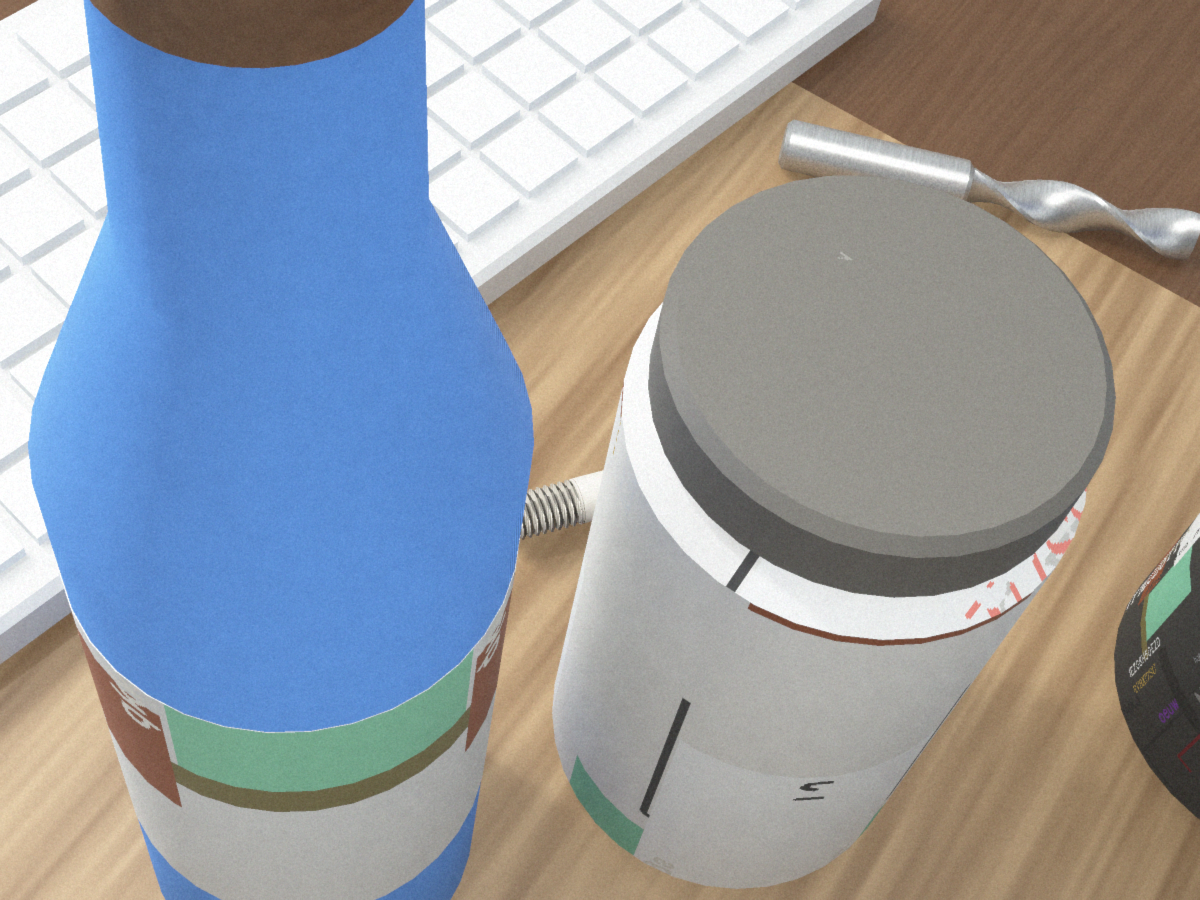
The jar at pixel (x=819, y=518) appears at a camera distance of 217 mm.
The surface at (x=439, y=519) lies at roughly 191 mm from the camera.
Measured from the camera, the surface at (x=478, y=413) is 192 mm away.
